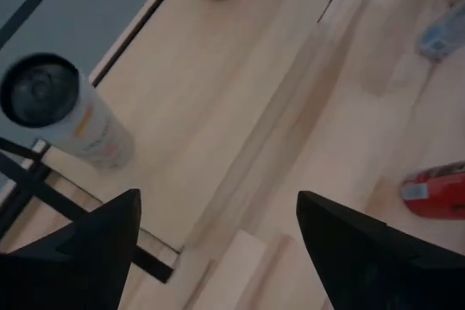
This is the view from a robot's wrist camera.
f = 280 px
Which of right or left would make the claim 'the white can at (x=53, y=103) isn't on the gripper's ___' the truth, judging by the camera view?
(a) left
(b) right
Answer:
b
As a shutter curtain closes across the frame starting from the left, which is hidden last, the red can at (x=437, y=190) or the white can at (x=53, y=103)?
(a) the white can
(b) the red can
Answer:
b
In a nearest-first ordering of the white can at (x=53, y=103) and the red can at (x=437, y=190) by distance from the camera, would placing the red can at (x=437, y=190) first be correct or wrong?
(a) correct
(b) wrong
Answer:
b
